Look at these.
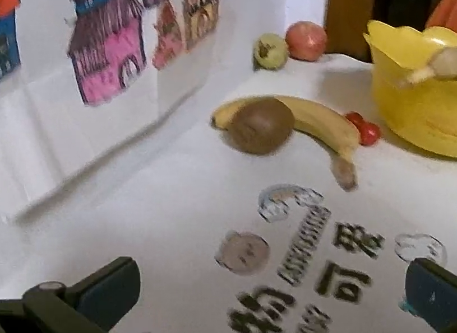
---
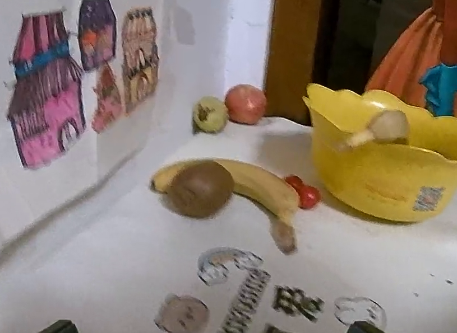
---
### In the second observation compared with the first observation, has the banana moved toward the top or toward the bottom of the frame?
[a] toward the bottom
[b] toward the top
a

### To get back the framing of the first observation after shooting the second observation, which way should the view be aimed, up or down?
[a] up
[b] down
b

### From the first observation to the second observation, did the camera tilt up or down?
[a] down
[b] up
b

